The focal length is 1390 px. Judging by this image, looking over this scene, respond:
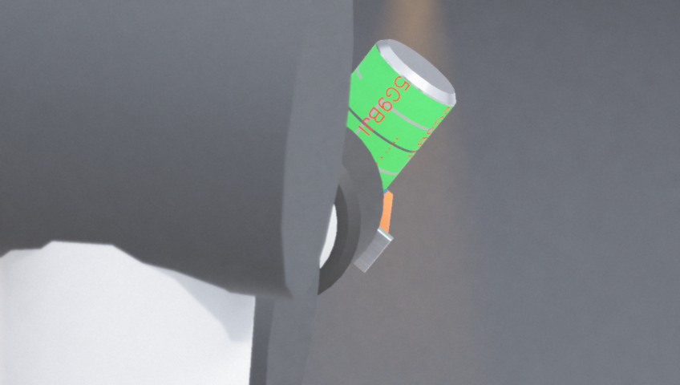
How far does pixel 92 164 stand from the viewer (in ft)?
1.071

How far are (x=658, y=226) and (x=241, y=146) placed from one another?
2242 millimetres

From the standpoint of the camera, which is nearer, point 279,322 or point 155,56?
point 155,56

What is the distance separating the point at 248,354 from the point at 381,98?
35.9 cm

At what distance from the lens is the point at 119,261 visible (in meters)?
0.342

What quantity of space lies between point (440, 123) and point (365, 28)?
0.424m

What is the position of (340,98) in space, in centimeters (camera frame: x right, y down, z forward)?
(0.0, -2.6, 38.6)

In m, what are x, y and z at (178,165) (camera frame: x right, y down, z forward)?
(-0.037, -0.006, 0.322)

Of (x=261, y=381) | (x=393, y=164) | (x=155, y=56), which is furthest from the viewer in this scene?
(x=393, y=164)

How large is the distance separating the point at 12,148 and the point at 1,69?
0.019 metres

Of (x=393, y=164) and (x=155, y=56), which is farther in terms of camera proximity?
(x=393, y=164)

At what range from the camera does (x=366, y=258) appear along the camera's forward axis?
0.674 meters

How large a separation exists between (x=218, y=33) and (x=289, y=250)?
0.183 ft

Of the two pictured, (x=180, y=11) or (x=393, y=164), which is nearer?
(x=180, y=11)

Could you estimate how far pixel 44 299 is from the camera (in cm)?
35.0

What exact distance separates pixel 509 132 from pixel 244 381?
2385 mm

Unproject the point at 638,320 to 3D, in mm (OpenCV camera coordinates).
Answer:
(485, 208, 2259)

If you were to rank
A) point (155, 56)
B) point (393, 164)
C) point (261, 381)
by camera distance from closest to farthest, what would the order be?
point (155, 56), point (261, 381), point (393, 164)

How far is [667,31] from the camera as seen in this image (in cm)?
310.4

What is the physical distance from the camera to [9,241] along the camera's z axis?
348 millimetres

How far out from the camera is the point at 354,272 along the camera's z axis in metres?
2.345

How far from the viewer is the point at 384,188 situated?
0.752 metres

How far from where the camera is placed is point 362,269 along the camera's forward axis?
675 millimetres
